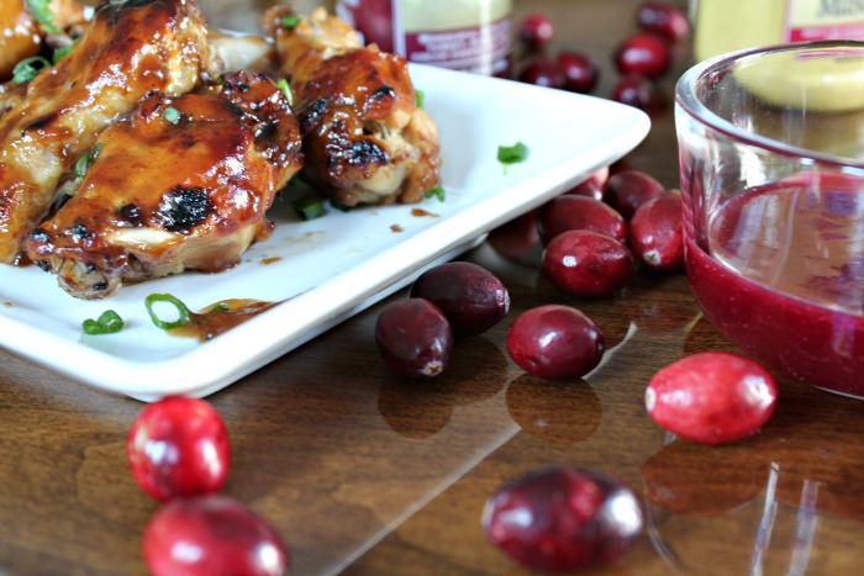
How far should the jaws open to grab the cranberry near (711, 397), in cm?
Somewhere near 1.6 centimeters.
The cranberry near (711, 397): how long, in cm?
Maybe 2.3 centimeters.
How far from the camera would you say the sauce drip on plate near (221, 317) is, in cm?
That's 30.8 centimeters.
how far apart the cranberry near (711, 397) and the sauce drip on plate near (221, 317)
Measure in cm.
My estimate is 9.9 centimeters.
